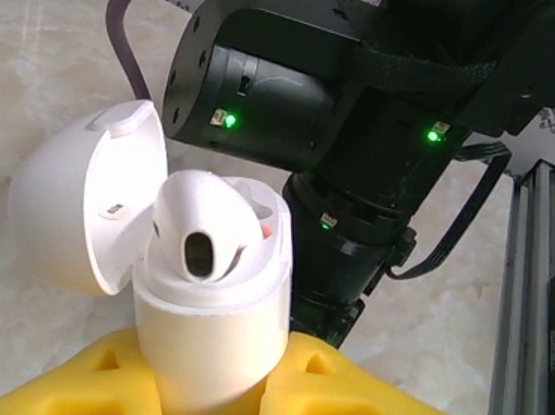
How much is the width of the white earbud, in millimetres? Answer in a sentence.
Answer:
I'd say 13 millimeters.
What's the z-distance of the white earbud from the camera, in millimetres? Answer in a sentence.
Answer:
The camera is 72 millimeters from the white earbud.
Looking at this photo, what's the depth of the lid near (x=86, y=189), in millimetres? Tell me briefly.
Answer:
Roughly 71 millimeters from the viewpoint.
